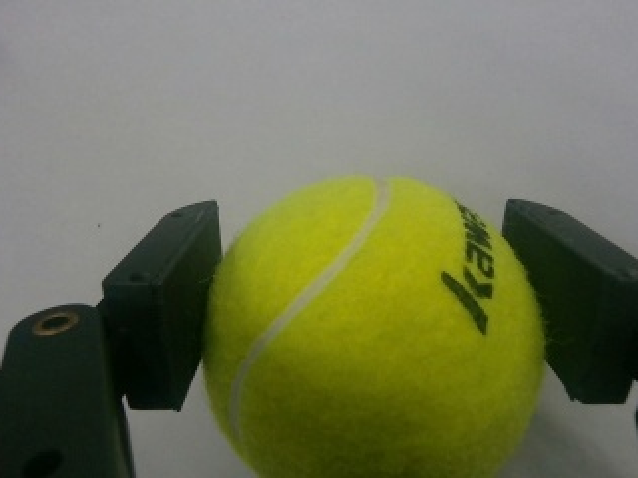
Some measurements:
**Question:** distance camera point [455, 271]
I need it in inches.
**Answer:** 2.8 inches

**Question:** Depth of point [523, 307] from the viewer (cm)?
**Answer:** 7.6 centimeters

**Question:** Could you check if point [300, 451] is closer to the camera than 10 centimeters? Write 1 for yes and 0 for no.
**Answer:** 1

